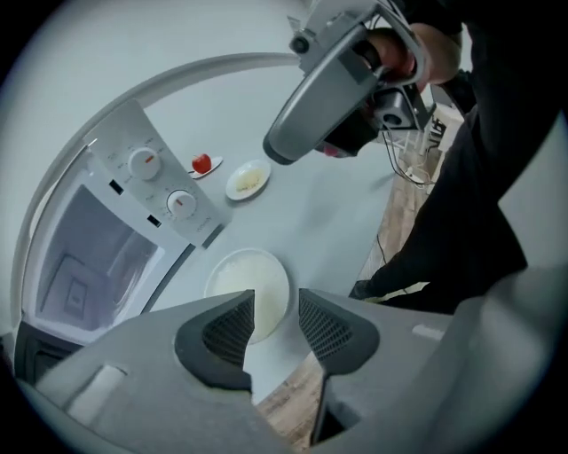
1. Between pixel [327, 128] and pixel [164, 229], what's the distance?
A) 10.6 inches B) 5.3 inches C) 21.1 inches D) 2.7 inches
A
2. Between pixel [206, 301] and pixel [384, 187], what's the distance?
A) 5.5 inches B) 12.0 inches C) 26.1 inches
B
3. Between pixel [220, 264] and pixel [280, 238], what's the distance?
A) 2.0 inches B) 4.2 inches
B
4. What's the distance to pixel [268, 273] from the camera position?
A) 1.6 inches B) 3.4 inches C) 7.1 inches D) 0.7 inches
C
